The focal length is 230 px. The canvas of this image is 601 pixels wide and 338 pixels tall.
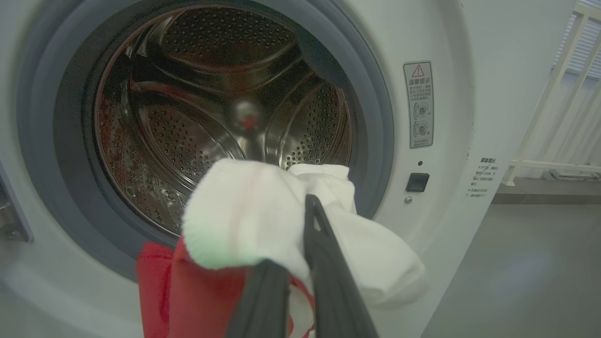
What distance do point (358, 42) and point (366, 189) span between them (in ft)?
0.44

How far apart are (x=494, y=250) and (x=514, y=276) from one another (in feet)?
0.48

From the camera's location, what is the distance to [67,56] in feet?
0.53

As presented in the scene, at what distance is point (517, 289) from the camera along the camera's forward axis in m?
0.80

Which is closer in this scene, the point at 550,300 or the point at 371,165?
the point at 371,165

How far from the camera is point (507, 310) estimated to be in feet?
2.32

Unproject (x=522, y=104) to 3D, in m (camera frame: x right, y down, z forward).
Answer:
(0.184, -0.063, 0.181)

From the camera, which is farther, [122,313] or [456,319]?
[456,319]

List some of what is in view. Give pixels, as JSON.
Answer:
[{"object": "perforated steel drum", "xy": [220, 107]}]

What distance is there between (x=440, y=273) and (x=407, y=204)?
105 millimetres

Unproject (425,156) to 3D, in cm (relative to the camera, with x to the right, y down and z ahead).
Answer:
(12.2, -2.3, 22.3)

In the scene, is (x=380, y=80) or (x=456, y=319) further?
(x=456, y=319)

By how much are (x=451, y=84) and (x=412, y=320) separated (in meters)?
0.29

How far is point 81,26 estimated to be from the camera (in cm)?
15.2

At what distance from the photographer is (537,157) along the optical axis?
4.151ft

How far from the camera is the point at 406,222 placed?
257 mm

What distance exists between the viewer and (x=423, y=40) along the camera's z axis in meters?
0.18

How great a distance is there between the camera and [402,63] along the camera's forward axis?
7.23 inches
